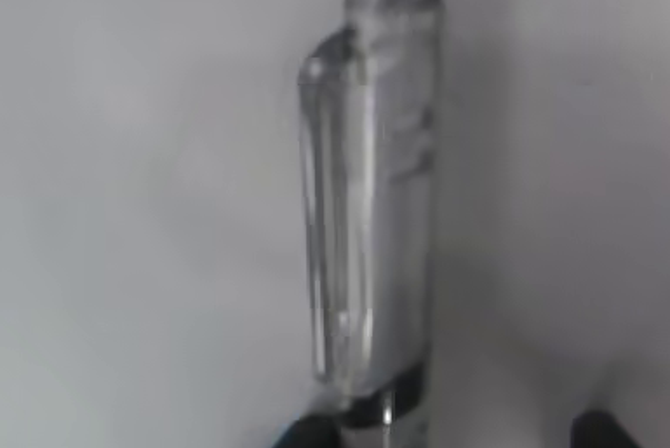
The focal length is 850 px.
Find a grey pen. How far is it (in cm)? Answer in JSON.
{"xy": [371, 79], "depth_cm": 9.2}
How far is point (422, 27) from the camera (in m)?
0.093
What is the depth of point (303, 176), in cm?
10.2
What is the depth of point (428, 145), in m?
0.097
